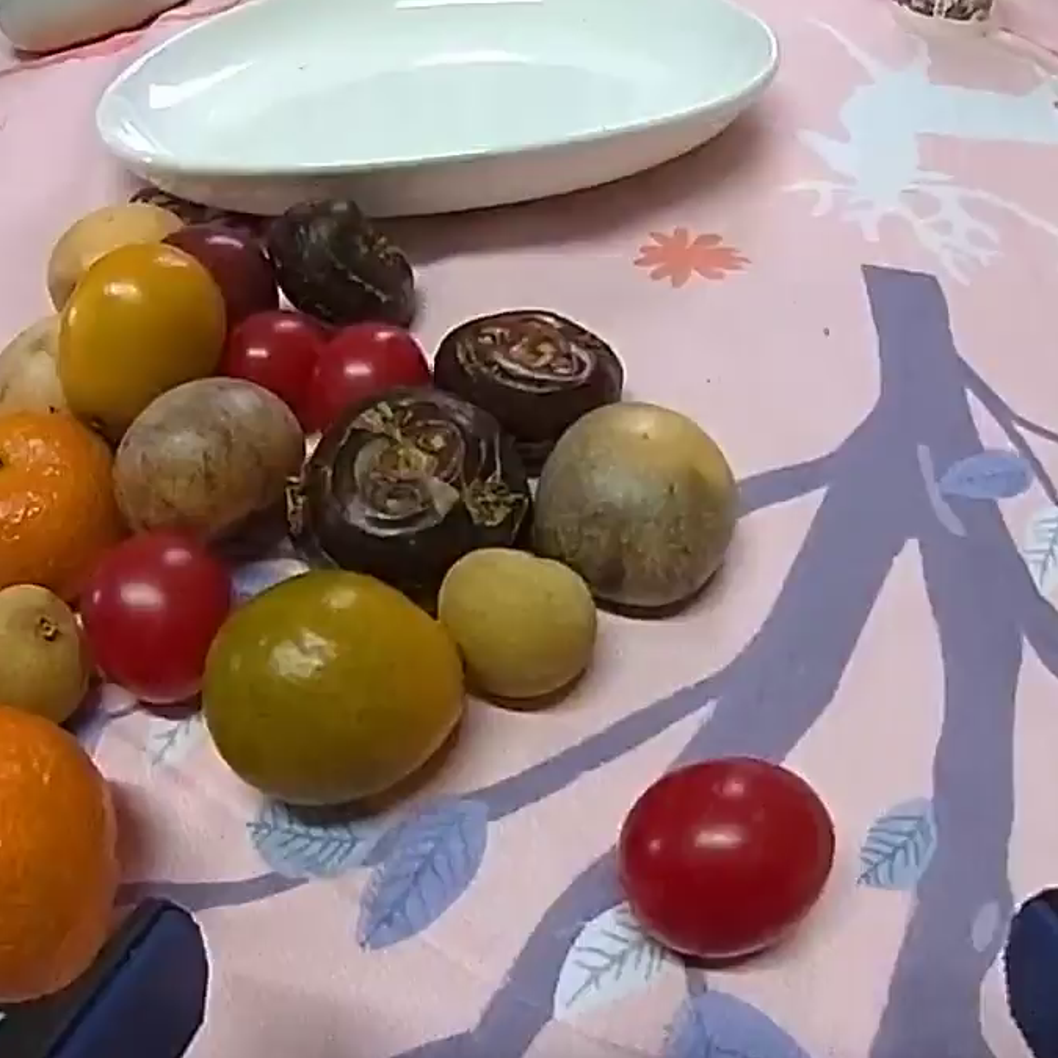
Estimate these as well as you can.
Input: What's the red tomato at x=731, y=839's width?
Output: Approximately 1.2 inches
Input: please estimate depth for the white plate
Output: Approximately 13.5 inches
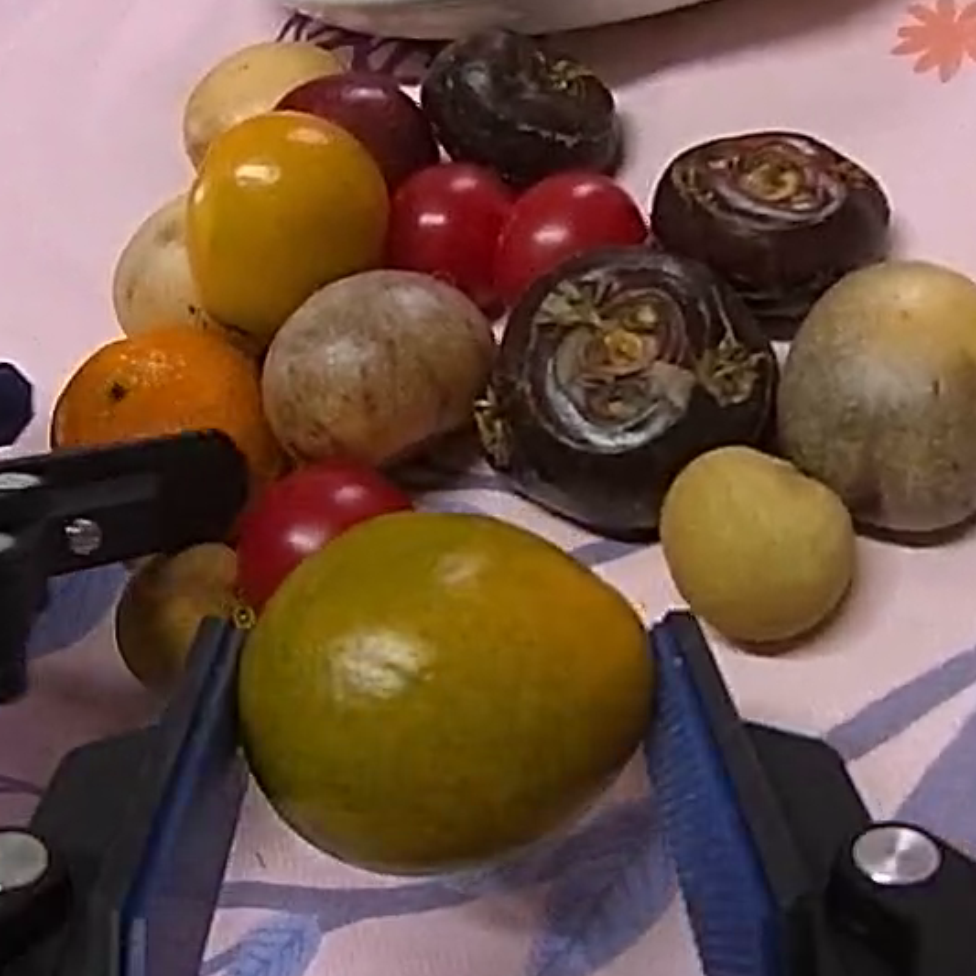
Input: What's the yellow-green fruit at x=445, y=682's width?
Output: Approximately 1.5 inches
Input: please estimate depth for the yellow-green fruit at x=445, y=682
Output: Approximately 4.0 inches
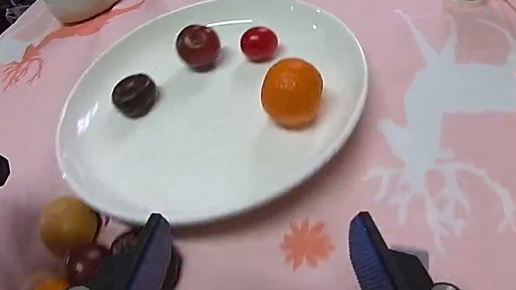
Input: What's the orange at x=292, y=83's width?
Output: Approximately 1.6 inches
Input: please estimate depth for the orange at x=292, y=83
Output: Approximately 9.9 inches
